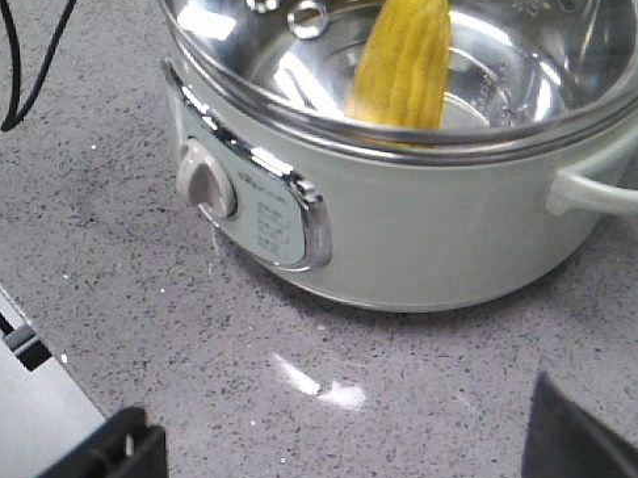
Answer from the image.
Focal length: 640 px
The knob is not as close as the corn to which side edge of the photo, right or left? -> right
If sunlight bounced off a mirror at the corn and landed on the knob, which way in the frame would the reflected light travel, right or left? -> left
